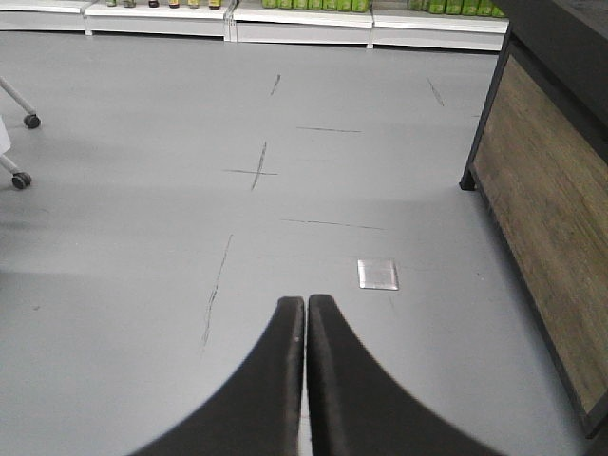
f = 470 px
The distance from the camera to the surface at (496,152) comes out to 1.54 m.
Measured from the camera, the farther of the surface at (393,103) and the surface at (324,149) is the surface at (393,103).
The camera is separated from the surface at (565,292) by 1.07 m.
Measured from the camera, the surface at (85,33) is 3.18 m away.
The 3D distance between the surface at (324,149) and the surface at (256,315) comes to 0.97 m.
